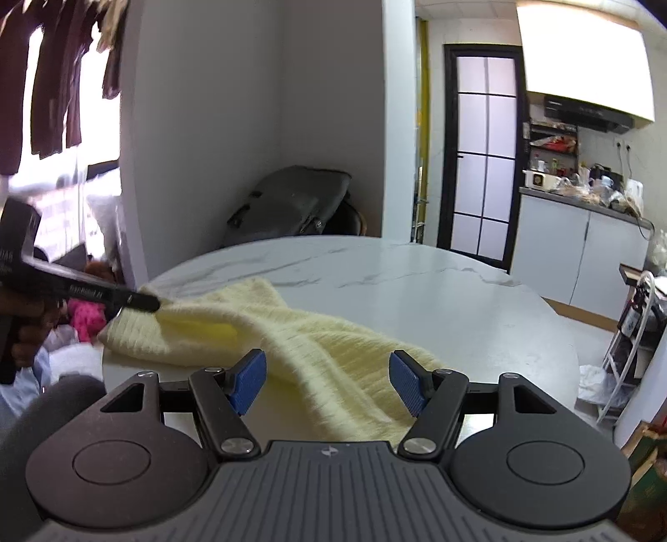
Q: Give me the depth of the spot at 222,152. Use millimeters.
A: 983 millimeters.
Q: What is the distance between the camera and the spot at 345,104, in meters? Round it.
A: 0.95 meters.
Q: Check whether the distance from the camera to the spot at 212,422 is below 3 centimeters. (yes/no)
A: No.
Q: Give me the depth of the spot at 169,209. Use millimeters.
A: 893 millimeters.
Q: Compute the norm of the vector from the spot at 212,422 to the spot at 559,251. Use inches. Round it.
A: 85 inches.
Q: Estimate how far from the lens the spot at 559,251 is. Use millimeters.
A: 1598 millimeters.
